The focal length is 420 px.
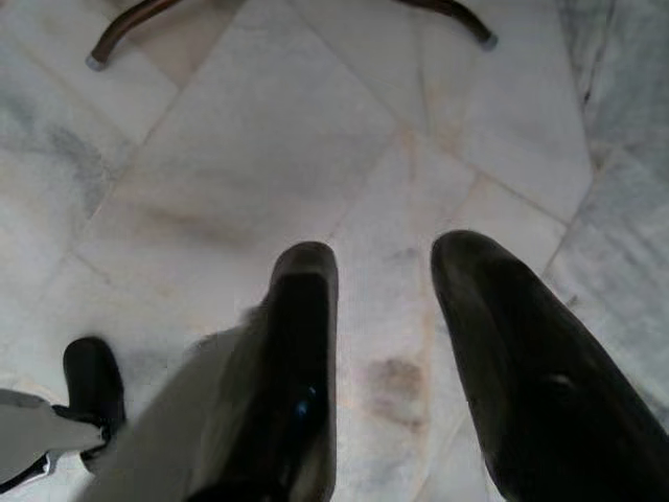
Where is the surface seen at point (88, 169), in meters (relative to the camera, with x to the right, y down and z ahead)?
(-0.377, -0.115, 0.633)

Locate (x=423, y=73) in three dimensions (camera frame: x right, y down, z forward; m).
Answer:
(0.141, -0.281, 0.688)

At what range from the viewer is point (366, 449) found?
63.8cm

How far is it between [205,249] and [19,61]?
0.406 metres

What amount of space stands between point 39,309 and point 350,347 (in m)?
0.463

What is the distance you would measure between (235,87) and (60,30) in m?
0.283

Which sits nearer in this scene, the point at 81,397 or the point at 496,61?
the point at 81,397

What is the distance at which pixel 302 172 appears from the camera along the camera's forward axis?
2.151 feet

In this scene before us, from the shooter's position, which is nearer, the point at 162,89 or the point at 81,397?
the point at 81,397

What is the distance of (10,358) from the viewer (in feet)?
1.985

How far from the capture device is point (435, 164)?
0.675 metres

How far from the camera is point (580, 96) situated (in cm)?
71.2

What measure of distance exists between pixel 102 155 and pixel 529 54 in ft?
2.334

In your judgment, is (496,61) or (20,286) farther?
(496,61)

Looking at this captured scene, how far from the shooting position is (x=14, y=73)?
639mm

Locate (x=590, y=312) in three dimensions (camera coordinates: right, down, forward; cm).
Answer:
(40.6, 10.7, 67.7)

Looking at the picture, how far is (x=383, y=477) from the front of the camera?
2.090 ft

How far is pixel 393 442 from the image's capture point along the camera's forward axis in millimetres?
641

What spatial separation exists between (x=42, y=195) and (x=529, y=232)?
75.4 cm

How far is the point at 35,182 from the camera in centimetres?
62.7

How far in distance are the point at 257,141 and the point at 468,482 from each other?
2.025 ft
